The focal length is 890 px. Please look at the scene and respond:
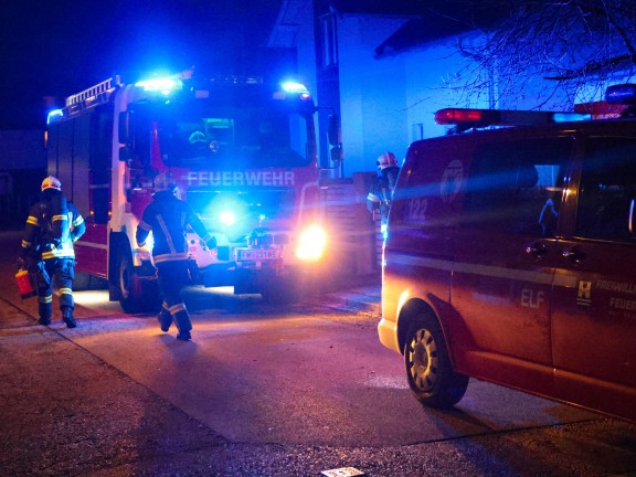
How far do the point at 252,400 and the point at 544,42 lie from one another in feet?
18.2

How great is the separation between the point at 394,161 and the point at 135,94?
3738mm

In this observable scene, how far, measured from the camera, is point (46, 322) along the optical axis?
449 inches

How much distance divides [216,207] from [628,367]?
7822 mm

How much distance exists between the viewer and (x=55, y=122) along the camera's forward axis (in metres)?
16.2

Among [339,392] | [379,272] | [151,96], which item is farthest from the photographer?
[379,272]

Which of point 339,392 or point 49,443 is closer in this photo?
point 49,443

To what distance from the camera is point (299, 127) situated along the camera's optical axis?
12880mm

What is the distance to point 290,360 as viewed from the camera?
8685mm

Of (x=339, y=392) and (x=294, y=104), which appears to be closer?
(x=339, y=392)

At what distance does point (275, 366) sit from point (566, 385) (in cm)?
366

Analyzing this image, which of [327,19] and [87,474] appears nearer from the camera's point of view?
[87,474]

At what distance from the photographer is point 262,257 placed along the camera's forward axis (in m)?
12.2

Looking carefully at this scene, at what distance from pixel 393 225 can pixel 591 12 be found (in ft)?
14.6

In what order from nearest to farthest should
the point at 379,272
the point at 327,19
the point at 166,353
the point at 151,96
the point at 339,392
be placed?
the point at 339,392, the point at 166,353, the point at 151,96, the point at 379,272, the point at 327,19

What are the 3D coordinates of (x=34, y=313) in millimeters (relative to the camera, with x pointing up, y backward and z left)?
(-1056, -12571, 4011)

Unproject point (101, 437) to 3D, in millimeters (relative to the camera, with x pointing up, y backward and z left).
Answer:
(-1377, -6140, 1499)

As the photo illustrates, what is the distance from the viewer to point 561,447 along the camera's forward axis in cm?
571

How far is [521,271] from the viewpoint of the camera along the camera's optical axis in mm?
5651

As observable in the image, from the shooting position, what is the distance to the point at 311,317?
462 inches

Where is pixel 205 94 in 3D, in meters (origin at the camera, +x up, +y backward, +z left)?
(1.94, -12.01, 1.51)

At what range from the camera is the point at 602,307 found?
5.00 meters

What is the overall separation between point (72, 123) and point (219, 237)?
446cm
